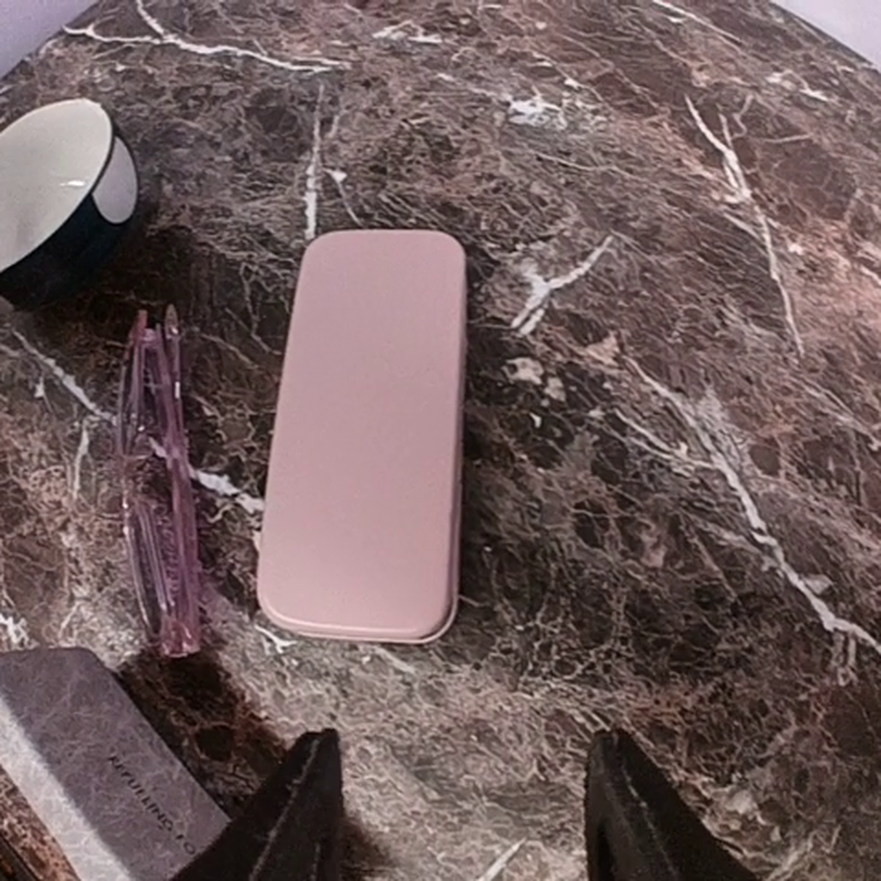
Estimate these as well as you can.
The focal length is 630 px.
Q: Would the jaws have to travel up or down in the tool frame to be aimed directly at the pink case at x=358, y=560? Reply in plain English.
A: To aim directly at the pink case at x=358, y=560, the end effector must shift, in its own frame, down.
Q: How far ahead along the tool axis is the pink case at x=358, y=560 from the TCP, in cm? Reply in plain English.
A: Along the gripper's pointing direction, the pink case at x=358, y=560 lies ahead of the fingertips by 11.2 centimetres.
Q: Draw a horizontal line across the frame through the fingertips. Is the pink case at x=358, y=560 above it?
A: Yes.
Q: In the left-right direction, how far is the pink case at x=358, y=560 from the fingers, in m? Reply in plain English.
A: Relative to the jaws, the side-to-side position of the pink case at x=358, y=560 is 0.036 metres to the left.
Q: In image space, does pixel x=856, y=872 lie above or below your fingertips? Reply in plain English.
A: Pixel x=856, y=872 appears below the fingertips in the picture.
